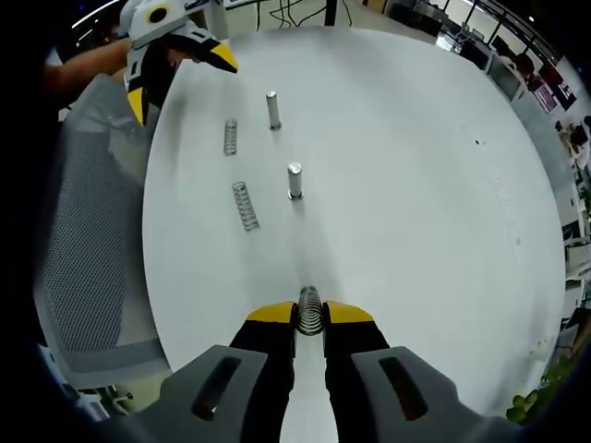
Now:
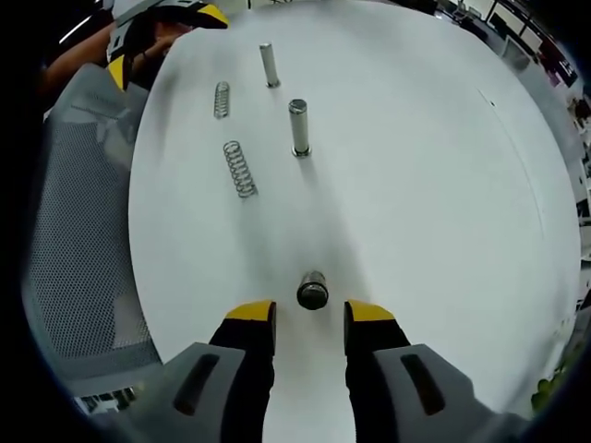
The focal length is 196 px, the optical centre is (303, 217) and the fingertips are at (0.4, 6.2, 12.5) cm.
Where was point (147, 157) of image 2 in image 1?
[160, 179]
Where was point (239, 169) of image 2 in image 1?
[245, 205]
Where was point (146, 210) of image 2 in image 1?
[160, 229]
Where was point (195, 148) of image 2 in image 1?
[206, 180]
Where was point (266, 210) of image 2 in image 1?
[266, 241]
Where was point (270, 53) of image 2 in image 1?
[274, 103]
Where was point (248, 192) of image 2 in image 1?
[251, 225]
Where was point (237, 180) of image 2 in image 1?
[243, 215]
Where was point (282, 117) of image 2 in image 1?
[281, 161]
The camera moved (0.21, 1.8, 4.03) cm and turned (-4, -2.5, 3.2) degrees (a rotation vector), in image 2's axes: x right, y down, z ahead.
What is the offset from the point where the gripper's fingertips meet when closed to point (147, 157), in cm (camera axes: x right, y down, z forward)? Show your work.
Same point in image 1: (160, 179)
Lens distortion: too large to triangulate
Depth ≈ 17.5 cm
Right of the camera ≈ -19.1 cm
Down from the camera ≈ -7.3 cm
From the fingertips = (right, down, depth) - fingertips = (-19.1, -7.3, 17.5) - (0.4, 6.2, 12.5) = (-19.5, -13.5, 5.0) cm
Between the fingers? no
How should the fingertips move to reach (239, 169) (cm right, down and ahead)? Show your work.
Same point in image 1: (245, 205)
Lens distortion: too large to triangulate
Depth ≈ 15.9 cm
Right of the camera ≈ -5.5 cm
Down from the camera ≈ -4.1 cm
From the fingertips = (right, down, depth) - fingertips = (-5.5, -4.1, 15.9) - (0.4, 6.2, 12.5) = (-5.9, -10.3, 3.4) cm
Between the fingers? no
